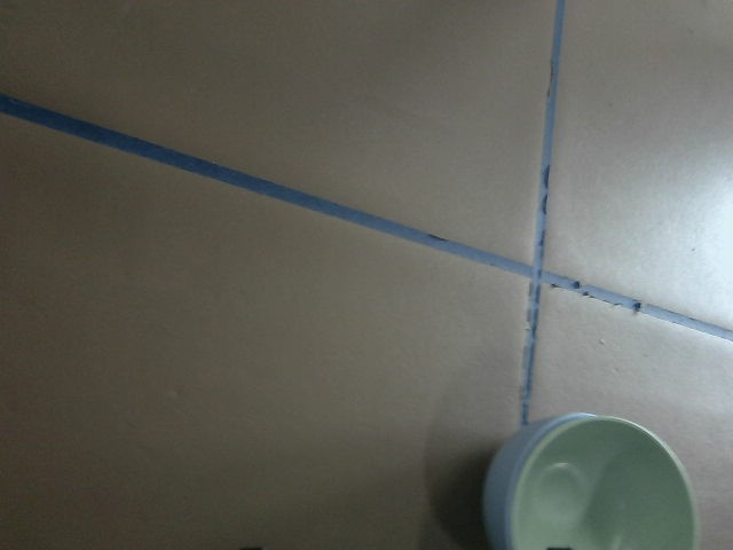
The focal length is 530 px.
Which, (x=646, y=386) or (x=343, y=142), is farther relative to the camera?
(x=646, y=386)

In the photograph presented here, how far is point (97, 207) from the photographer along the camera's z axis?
0.983 ft

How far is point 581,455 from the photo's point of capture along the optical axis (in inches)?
15.50

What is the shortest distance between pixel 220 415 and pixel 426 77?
0.287 m

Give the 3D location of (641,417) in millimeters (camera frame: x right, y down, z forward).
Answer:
(246, 125, 476)

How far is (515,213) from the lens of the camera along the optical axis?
1.432 feet

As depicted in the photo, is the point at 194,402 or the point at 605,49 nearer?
the point at 194,402

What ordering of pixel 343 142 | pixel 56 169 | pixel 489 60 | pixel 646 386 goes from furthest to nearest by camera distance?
pixel 646 386 → pixel 489 60 → pixel 343 142 → pixel 56 169

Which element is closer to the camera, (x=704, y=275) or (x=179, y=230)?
(x=179, y=230)

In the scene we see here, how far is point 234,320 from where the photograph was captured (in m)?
0.325

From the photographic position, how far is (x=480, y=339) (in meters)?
0.407

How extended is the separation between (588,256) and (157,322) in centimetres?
35.7

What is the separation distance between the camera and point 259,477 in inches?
12.67

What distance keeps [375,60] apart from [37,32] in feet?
0.704

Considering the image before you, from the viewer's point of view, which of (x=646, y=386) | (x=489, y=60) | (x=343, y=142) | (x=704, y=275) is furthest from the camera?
(x=704, y=275)

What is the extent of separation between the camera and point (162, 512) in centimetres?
29.6

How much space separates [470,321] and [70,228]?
10.73 inches

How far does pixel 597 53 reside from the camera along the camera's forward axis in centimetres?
50.3

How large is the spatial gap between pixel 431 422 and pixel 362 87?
245 millimetres

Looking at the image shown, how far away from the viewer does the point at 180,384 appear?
0.308 metres

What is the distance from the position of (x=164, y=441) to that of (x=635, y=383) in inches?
15.60

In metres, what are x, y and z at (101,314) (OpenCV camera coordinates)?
(-0.146, 0.020, 0.294)

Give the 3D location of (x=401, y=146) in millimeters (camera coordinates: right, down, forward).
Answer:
(25, -98, 394)
